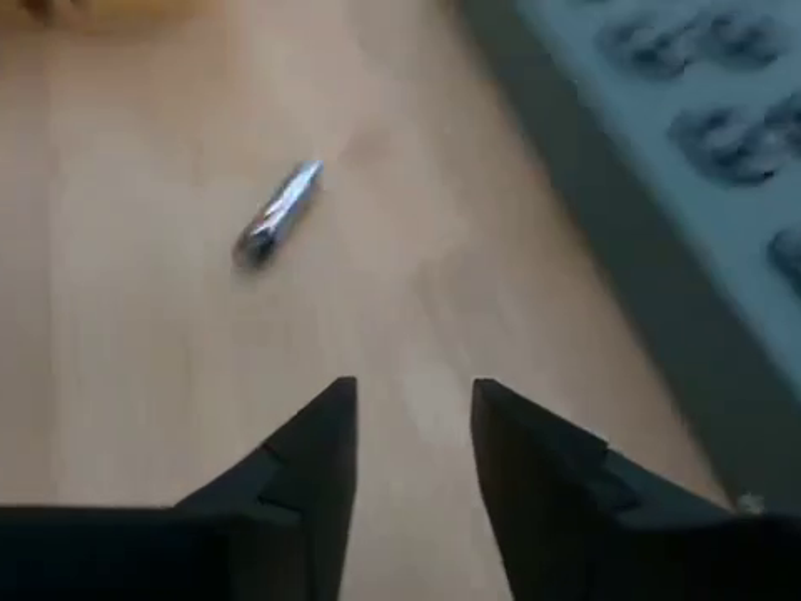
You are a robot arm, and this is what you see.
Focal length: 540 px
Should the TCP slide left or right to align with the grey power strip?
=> Right.
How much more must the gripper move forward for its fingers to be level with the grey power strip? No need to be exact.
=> 9 cm.
